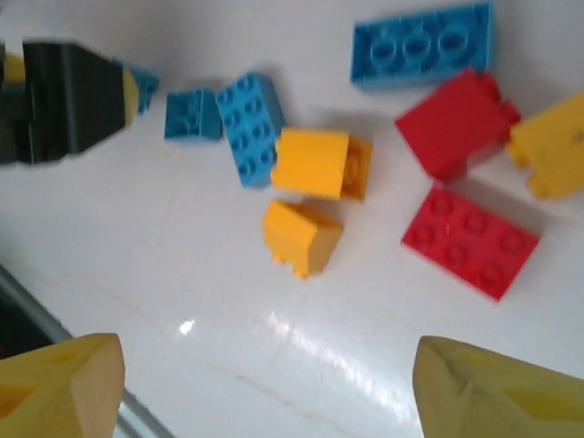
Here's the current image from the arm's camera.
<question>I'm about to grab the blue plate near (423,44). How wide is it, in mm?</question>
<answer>33</answer>
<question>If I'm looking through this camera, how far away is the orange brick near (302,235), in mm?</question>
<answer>225</answer>
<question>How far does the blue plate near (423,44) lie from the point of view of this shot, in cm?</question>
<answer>21.4</answer>
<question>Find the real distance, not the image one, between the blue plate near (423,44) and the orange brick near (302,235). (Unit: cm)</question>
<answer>10.8</answer>
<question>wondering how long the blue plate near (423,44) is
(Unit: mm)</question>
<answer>64</answer>
